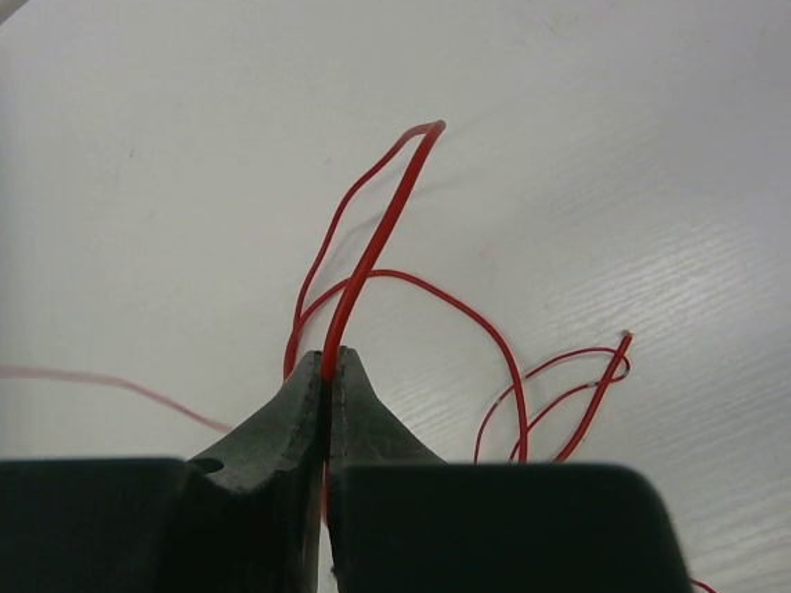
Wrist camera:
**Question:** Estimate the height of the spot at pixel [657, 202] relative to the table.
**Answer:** 0.0 cm.

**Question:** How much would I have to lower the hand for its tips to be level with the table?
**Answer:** 11.3 cm.

